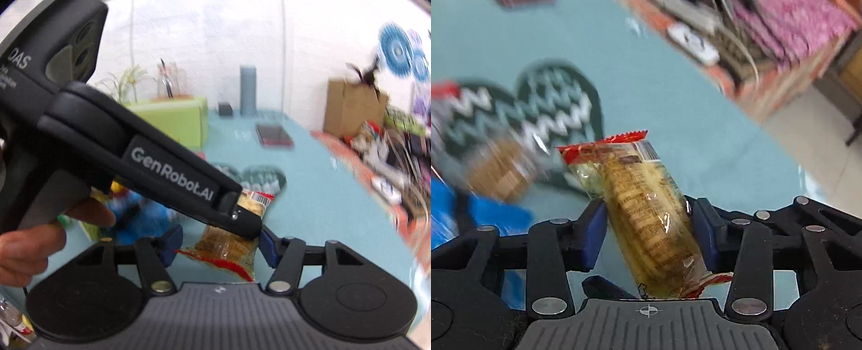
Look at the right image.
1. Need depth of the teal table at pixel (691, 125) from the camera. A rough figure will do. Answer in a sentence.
The z-distance from the camera to the teal table at pixel (691, 125) is 12 inches.
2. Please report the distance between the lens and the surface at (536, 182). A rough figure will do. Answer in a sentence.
In camera coordinates, the surface at (536, 182) has a depth of 9 inches.
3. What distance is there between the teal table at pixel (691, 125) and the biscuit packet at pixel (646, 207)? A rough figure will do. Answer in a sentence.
The teal table at pixel (691, 125) and the biscuit packet at pixel (646, 207) sit about 8 inches from each other.
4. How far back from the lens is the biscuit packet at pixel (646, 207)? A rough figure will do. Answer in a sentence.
The range from the camera to the biscuit packet at pixel (646, 207) is 5 inches.
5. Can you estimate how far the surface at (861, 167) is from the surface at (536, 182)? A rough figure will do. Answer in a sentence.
Measured point to point, the surface at (536, 182) and the surface at (861, 167) are 88 inches apart.
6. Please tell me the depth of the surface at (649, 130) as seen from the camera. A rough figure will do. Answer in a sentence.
From where the picture was taken, the surface at (649, 130) is about 11 inches away.
